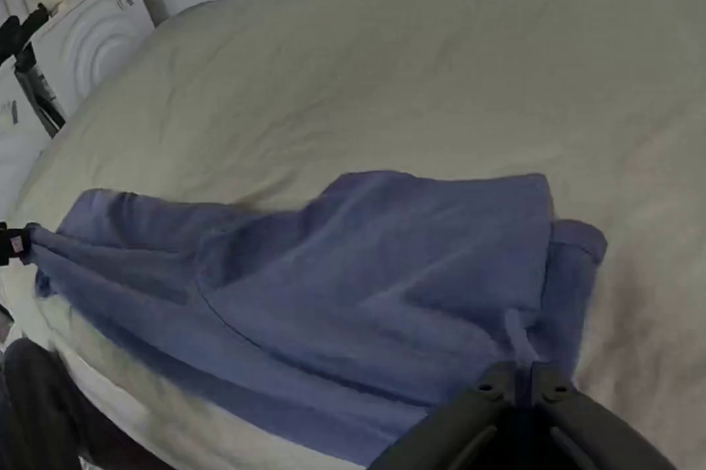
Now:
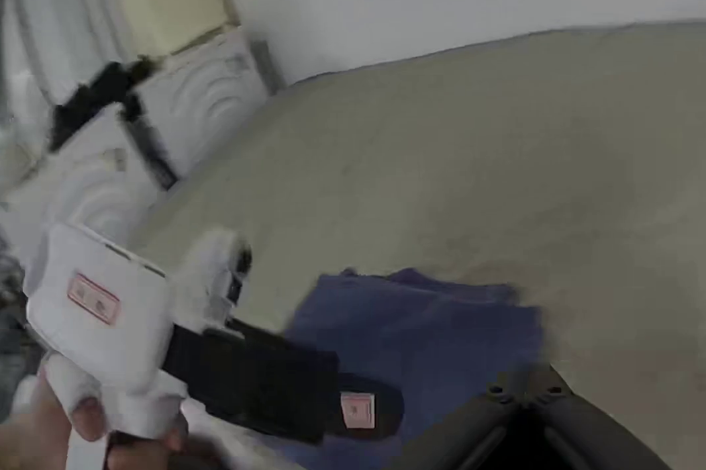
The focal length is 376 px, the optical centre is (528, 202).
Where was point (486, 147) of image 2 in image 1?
[280, 63]
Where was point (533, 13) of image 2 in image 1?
out of view
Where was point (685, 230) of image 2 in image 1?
[395, 130]
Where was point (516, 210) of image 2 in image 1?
[269, 118]
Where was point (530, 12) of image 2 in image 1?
out of view
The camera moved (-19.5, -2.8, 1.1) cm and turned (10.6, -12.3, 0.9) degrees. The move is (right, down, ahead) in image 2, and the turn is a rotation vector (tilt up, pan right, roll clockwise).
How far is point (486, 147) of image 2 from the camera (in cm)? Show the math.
Match in image 1: (280, 63)
Lens distortion: too large to triangulate
Estimated depth ~ 52.7 cm
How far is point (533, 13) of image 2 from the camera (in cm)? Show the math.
Match in image 1: out of view, so can't triangulate
Estimated depth ~ 109.3 cm
